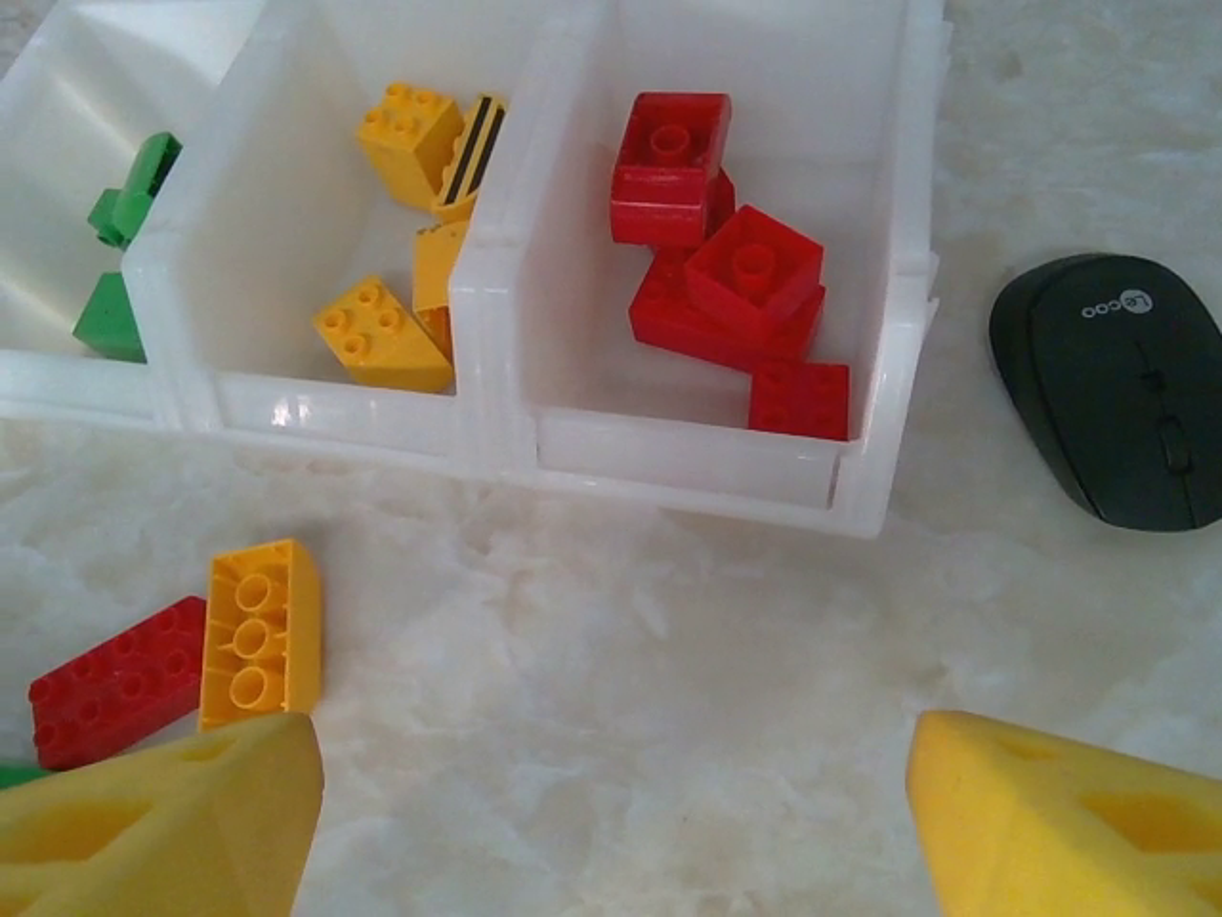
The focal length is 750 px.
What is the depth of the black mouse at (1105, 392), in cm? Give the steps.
Real size: about 8.6 cm
Edge pixels: (1105, 255), (1105, 522)
Apparent size = 522 - 255 = 267 px
Depth = focal length * real size / apparent size = 750 * 8.6 / 267 = 24.2 cm
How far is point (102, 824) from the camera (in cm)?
7.1
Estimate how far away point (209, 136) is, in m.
0.268
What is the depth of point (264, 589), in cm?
26.2
